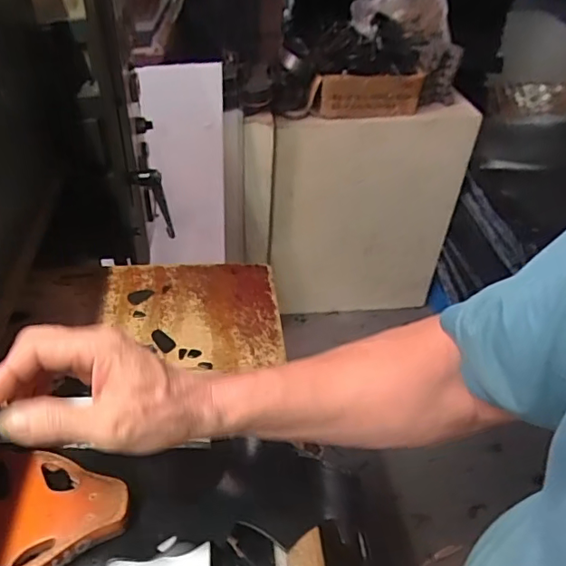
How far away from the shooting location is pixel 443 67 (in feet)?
5.30

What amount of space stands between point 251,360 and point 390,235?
4.556 feet

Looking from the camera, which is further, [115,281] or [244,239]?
[244,239]

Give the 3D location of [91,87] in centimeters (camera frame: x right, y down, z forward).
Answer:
(-26.0, -26.1, 71.2)

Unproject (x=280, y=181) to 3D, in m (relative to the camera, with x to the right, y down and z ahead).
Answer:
(-0.019, -0.301, 1.668)

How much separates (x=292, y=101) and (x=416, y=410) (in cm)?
129.1

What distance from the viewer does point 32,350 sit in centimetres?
29.7

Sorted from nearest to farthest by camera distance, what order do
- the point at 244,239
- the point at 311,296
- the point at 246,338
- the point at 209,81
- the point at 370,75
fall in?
the point at 246,338 → the point at 209,81 → the point at 370,75 → the point at 244,239 → the point at 311,296

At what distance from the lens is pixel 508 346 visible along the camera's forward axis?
34.7cm

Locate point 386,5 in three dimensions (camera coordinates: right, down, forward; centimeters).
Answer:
(28.1, -79.3, 170.3)

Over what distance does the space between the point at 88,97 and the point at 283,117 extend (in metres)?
0.90

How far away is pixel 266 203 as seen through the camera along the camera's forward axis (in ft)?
5.58

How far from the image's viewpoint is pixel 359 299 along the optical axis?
198.1 centimetres

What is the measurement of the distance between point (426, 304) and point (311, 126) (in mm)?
819

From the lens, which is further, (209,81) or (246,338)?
(209,81)

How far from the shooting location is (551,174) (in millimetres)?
1732

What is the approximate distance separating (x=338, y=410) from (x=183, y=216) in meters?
1.31

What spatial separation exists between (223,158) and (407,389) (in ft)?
4.17

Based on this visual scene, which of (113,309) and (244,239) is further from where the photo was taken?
(244,239)

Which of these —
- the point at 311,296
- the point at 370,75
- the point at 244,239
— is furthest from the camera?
the point at 311,296

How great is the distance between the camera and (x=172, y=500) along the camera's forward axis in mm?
418

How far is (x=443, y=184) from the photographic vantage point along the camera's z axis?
1.78 meters

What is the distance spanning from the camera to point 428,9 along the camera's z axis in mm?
1716
